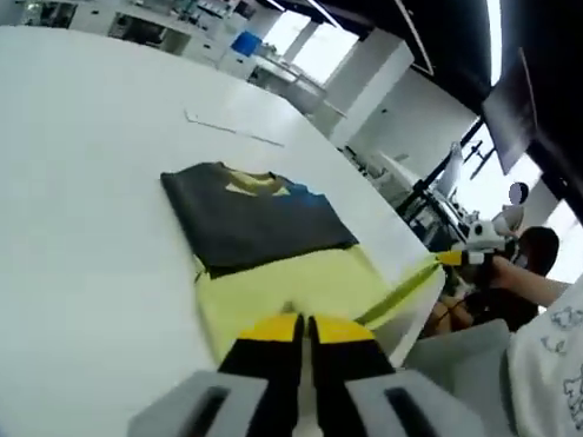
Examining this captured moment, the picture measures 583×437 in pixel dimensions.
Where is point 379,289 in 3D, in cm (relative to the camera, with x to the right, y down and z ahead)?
(16.4, 13.3, 43.1)

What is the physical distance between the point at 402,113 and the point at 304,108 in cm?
321.5

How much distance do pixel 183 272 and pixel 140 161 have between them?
0.184 m

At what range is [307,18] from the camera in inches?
210.74

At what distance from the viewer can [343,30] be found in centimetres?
493.6

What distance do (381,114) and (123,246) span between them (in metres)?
5.876

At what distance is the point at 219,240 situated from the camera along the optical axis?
28.4 centimetres

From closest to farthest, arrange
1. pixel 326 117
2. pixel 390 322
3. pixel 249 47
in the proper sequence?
pixel 390 322, pixel 249 47, pixel 326 117

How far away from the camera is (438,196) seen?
3.061 feet

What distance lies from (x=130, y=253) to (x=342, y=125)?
479.9 cm

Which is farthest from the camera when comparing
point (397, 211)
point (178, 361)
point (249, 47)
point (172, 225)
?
point (249, 47)

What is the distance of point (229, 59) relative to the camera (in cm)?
208.6

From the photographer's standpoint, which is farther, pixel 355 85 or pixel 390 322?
pixel 355 85

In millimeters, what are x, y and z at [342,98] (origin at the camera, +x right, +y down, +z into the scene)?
(962, -2313, 4319)

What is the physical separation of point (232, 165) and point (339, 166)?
539 millimetres

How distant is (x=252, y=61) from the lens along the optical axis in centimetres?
224.4

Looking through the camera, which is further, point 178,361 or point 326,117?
point 326,117

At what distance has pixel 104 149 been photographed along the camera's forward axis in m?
0.269

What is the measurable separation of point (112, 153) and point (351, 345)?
36.4 cm

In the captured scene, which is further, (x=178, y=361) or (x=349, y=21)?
(x=349, y=21)

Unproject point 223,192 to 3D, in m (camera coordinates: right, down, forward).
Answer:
(-0.100, -0.038, 0.354)

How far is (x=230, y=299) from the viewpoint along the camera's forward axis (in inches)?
9.61

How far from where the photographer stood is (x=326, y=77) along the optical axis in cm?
534.2
